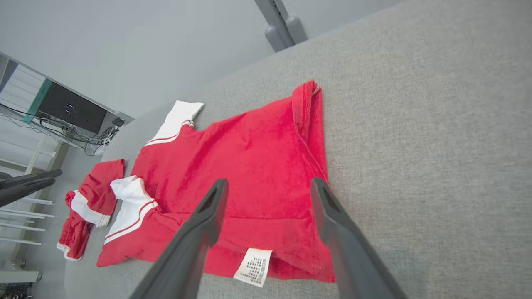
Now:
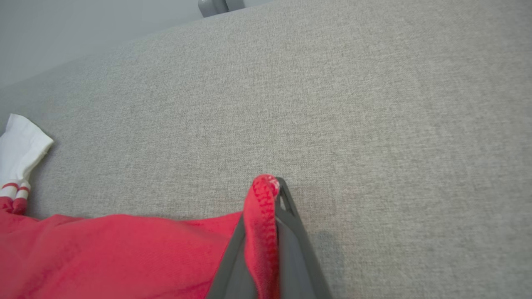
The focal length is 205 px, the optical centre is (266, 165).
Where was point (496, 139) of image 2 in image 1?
[483, 129]
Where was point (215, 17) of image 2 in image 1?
[282, 54]
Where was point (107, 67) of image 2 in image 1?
[215, 99]
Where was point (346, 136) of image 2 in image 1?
[372, 135]
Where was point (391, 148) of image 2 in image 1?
[402, 141]
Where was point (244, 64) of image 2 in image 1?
hidden
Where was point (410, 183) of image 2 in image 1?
[413, 163]
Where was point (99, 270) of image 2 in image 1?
[232, 214]
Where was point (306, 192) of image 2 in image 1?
[345, 171]
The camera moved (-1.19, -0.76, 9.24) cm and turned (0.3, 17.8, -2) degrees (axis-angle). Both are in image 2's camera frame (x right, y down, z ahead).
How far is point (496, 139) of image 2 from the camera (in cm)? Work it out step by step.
Same point in image 1: (483, 129)
Lens distortion: too large to triangulate
Estimated depth ≈ 11.0 cm
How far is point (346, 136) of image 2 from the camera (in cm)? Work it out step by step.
Same point in image 1: (372, 135)
Lens distortion: small
Corrected for the turn = (372, 135) rotated by (-0.3, -17.8, 2) degrees = (301, 141)
Disparity in x = 301 - 346 = -45 px
Pixels from centre = 301 - 266 = 35 px
Depth = (focal length * move right - pixels from centre * move ahead) / disparity = (205 * (-1.19) - 35 * 9.24) / (-45) = (-243.95 - 323.4) / (-45) = -567.35 / (-45) = 12.6 cm
